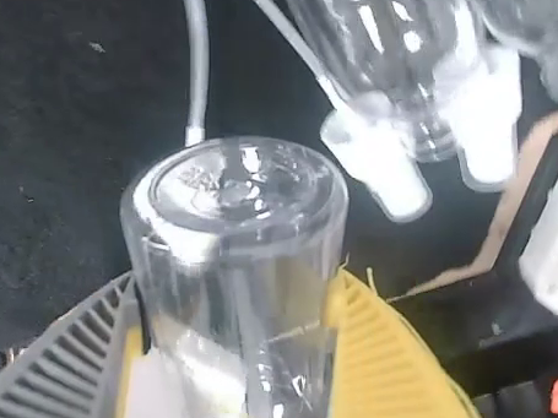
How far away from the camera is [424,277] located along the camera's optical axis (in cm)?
23.3

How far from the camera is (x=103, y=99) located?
0.605ft

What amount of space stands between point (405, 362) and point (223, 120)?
113 millimetres

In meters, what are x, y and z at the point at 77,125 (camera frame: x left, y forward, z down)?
(0.070, 0.189, -0.029)

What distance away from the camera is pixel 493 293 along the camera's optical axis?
0.239m

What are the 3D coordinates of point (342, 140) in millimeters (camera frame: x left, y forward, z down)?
(-22, 193, -23)

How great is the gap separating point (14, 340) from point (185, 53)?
0.152m

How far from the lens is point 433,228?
22.0 cm

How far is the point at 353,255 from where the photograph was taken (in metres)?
0.226

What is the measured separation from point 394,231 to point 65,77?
0.434 feet

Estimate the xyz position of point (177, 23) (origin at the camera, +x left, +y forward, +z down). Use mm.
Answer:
(32, 173, -58)

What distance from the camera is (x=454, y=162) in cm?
20.5

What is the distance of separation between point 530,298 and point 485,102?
3.79 inches

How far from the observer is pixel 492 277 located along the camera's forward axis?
234 millimetres

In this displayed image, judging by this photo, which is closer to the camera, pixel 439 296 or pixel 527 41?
pixel 527 41

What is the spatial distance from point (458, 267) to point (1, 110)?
0.182m

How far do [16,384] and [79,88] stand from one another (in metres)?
0.119

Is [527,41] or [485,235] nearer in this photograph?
[527,41]

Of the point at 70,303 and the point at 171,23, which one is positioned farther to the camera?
the point at 70,303

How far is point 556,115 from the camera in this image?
0.199 metres

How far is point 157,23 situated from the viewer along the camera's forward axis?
0.173 meters
